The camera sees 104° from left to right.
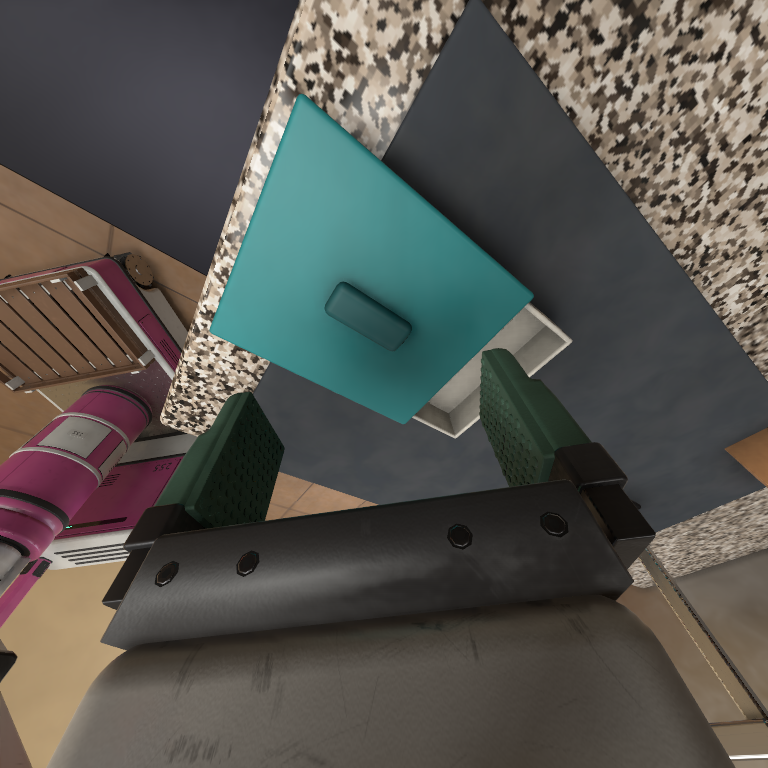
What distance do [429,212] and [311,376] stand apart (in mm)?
133

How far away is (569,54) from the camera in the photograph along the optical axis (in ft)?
0.517

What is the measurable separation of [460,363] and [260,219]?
0.156 metres

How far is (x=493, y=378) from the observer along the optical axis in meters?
0.107

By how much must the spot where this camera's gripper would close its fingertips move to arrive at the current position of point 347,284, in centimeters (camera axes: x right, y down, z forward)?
(-1.6, -6.8, 4.3)

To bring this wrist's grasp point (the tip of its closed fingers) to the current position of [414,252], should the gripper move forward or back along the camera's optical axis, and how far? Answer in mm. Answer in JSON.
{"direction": "forward", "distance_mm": 40}

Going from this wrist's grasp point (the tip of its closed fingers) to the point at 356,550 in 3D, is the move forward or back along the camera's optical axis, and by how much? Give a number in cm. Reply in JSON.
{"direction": "back", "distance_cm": 7.3}

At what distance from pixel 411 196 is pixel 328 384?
13.5 centimetres

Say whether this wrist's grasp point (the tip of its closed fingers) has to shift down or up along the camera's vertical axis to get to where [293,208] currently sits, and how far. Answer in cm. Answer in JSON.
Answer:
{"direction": "up", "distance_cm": 10.1}

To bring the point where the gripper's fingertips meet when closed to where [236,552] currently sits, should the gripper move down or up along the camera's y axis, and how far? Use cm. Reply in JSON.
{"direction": "down", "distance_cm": 2.6}

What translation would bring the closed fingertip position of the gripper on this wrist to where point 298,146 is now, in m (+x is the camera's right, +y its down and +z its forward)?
(-0.035, -0.121, 0.008)

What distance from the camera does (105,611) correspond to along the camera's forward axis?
1672mm

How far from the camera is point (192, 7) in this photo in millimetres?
164

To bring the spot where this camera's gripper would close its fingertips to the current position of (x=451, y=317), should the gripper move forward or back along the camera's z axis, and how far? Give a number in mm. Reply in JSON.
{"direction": "forward", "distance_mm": 66}

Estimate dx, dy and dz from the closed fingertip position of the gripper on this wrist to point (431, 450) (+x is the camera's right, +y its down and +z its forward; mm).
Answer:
(61, 69, 215)

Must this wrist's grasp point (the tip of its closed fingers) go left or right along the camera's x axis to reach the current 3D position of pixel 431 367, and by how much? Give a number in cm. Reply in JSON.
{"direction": "right", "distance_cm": 4.1}

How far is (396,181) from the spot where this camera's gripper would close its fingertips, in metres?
0.114

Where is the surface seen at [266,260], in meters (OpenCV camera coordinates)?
(-0.068, -0.071, 0.170)

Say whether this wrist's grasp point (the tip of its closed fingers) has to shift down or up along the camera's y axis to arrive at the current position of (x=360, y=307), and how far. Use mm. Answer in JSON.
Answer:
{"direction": "up", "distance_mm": 56}

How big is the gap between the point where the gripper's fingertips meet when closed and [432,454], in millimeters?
241
